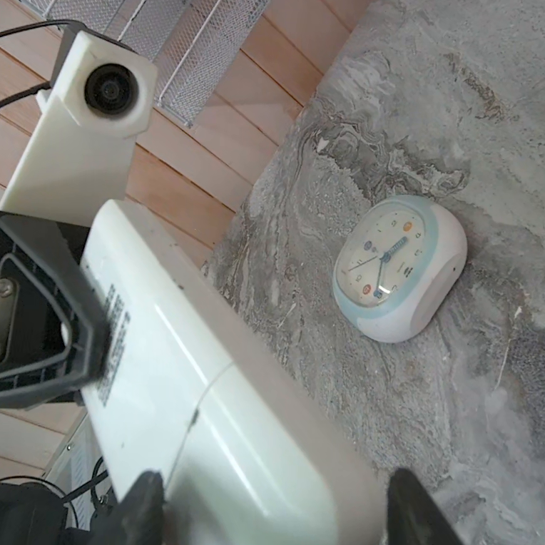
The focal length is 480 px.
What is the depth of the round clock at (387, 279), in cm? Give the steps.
True size ≈ 10.1 cm
Edge pixels: (356, 327), (437, 204)
Apparent size = √((437 − 356)² + (327 − 204)²) = 147 px
Distance from the camera = focal length × true size / apparent size = 480 × 10.1 / 147 = 33.0 cm
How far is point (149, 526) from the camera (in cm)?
8.0
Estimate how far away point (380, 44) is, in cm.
58.0
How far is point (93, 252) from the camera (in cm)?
15.5
